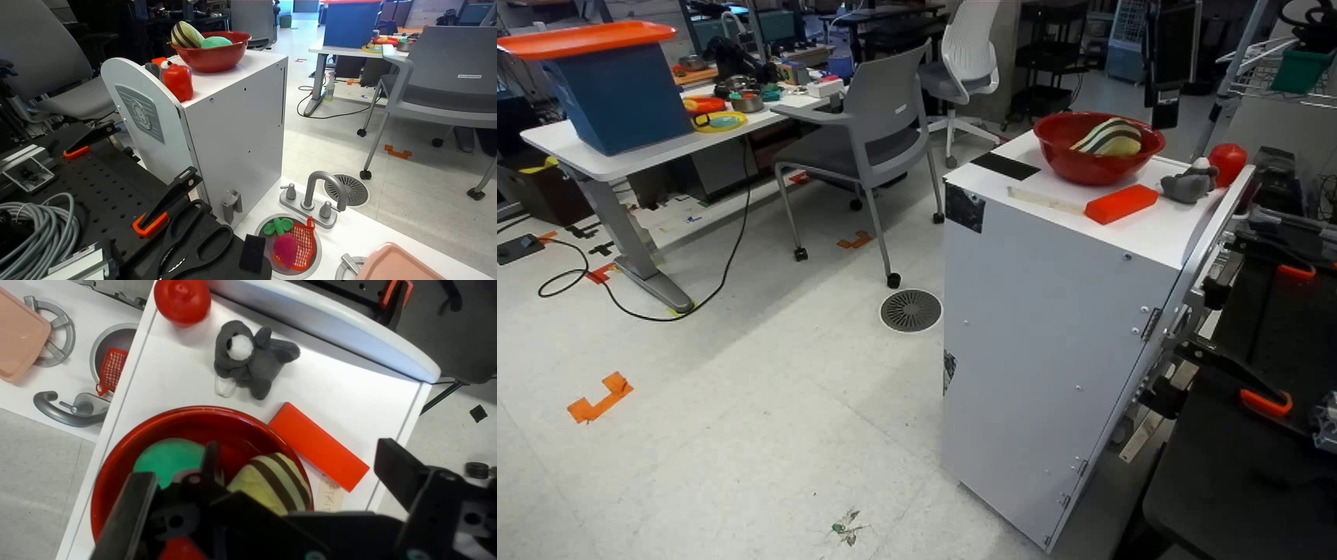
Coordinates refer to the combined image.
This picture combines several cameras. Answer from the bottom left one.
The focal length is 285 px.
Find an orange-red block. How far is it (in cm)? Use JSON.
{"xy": [320, 448], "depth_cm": 24.5}
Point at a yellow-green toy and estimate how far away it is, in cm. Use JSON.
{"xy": [271, 482], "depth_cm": 17.8}
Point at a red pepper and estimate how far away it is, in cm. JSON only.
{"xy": [182, 300], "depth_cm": 19.6}
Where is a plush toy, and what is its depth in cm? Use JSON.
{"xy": [267, 363], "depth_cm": 22.1}
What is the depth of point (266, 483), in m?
0.177
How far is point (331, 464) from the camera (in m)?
0.246
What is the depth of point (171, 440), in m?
0.212
